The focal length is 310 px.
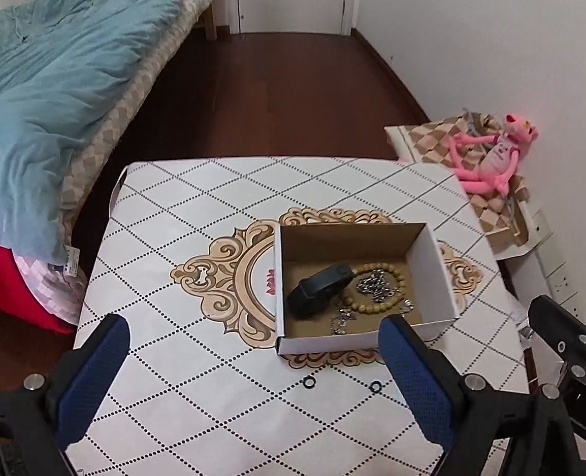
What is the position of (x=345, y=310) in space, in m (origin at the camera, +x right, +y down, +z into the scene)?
(0.061, 0.084, 0.351)

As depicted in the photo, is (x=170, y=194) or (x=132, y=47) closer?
(x=170, y=194)

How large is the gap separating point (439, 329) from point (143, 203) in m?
0.43

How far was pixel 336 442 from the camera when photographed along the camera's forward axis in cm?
26.8

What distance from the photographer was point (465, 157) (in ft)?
2.92

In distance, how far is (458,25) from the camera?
2.893 ft

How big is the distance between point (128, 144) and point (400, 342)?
1.38 metres

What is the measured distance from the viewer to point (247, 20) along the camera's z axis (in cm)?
193.3

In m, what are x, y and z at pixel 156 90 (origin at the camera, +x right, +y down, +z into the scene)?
(-0.729, -0.813, 1.452)

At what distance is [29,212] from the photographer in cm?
31.6

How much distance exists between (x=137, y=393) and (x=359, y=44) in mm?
2462

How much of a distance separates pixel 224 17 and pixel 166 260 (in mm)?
2285

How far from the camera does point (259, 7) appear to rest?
6.089 ft

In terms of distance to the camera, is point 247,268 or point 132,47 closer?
point 247,268

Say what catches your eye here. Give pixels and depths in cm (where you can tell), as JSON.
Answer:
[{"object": "black watch", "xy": [318, 290], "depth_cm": 31.1}, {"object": "wooden bead bracelet", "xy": [389, 303]}, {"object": "open cardboard box", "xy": [432, 272], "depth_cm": 33.1}, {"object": "blue duvet", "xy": [11, 110], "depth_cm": 30.9}, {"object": "patterned table", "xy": [229, 414], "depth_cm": 27.7}]

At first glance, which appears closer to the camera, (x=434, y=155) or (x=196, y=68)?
(x=434, y=155)

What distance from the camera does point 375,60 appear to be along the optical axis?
1.77 m

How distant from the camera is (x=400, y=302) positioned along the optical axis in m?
0.36
